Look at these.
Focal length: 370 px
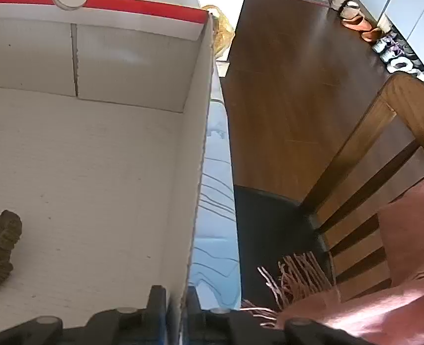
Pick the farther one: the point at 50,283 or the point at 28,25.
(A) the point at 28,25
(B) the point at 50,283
A
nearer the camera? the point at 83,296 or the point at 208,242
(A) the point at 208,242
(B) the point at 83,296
B
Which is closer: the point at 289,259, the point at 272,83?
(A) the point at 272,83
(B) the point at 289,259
B
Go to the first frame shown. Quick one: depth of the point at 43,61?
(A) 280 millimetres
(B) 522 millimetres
A
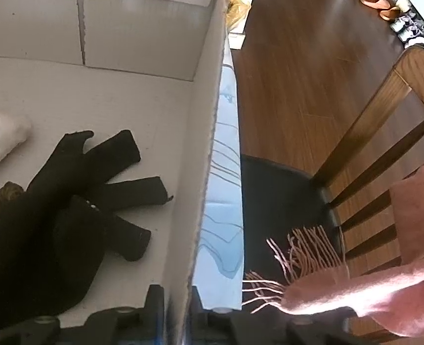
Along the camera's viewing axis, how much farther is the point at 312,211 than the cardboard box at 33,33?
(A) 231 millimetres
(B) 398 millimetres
B
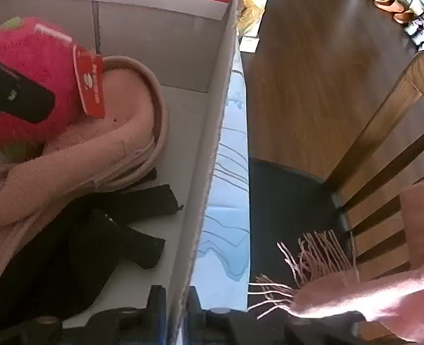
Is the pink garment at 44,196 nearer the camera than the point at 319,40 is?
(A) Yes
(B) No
A
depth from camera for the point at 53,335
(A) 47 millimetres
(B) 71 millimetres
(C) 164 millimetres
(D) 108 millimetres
B
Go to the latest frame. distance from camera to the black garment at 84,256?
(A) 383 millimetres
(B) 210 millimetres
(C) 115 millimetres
B
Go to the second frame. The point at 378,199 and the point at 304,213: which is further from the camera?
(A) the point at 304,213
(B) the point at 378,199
A
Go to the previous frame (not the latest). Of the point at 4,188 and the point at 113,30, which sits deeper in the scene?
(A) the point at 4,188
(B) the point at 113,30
B
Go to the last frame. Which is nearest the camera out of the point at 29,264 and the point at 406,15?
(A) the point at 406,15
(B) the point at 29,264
B
